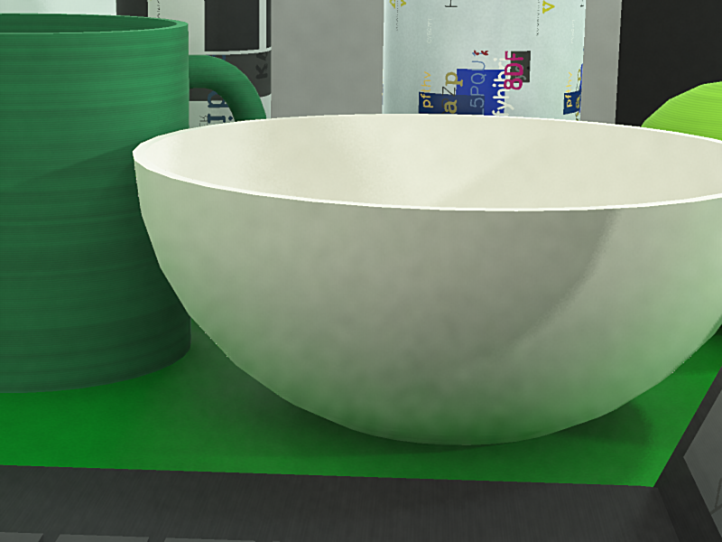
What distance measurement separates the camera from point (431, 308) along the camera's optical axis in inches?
11.95

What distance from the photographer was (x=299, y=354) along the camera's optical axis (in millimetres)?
324

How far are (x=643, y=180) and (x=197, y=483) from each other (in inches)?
7.28

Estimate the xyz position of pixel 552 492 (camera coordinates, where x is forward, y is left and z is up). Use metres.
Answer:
(0.291, -0.038, -0.043)

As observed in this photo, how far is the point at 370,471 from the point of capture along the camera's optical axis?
335 millimetres

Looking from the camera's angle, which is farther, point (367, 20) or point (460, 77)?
point (367, 20)

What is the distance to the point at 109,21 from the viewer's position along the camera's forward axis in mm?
448

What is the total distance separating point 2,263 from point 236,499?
0.124 meters

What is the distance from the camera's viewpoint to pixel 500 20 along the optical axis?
44.7 centimetres

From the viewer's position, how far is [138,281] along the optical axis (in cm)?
39.7

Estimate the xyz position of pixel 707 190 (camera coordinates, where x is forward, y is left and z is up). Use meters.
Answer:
(0.401, -0.094, 0.022)

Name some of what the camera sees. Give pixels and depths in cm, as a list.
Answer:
- mug (85, 193): 38.1 cm

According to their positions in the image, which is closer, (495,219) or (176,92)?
(495,219)

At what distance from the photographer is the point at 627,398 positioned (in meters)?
0.346

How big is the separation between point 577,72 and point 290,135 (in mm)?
98

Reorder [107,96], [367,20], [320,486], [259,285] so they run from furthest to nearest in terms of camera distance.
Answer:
[367,20], [107,96], [259,285], [320,486]

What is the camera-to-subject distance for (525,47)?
17.73 inches

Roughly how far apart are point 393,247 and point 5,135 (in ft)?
0.405
